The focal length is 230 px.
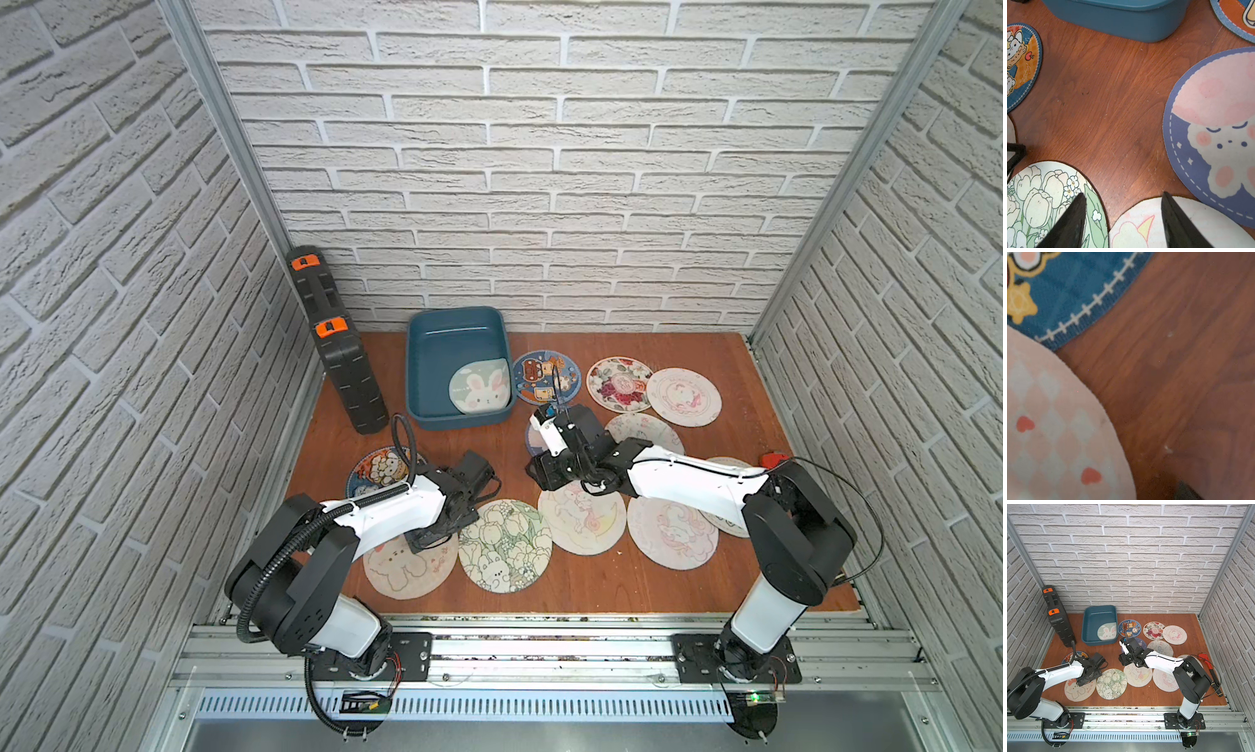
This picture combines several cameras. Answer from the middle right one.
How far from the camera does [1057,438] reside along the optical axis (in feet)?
0.312

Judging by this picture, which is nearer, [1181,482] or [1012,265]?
[1012,265]

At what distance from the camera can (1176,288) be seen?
0.094 m

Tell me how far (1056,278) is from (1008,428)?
62 mm

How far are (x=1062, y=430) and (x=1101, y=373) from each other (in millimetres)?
28

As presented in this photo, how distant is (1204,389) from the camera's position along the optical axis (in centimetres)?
10.3

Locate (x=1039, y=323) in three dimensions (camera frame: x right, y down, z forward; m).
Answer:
(-0.037, -0.019, 0.086)

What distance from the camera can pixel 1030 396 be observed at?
0.297ft

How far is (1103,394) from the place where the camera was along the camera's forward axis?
0.096m

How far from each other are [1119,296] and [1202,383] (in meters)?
0.046

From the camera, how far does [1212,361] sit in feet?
0.333

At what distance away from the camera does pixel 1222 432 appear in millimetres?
107

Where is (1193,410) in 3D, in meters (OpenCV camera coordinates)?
(0.023, 0.013, 0.103)

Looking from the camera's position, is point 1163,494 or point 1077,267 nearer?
point 1077,267

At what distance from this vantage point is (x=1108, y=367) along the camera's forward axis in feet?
0.310

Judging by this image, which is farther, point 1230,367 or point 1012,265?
point 1230,367

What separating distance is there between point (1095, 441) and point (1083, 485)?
0.020 m

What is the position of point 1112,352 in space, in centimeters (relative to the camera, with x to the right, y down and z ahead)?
(-0.8, -0.9, 9.4)

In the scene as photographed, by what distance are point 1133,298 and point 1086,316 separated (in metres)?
0.019

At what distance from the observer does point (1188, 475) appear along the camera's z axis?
108 millimetres

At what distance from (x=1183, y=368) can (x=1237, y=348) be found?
0.021 meters
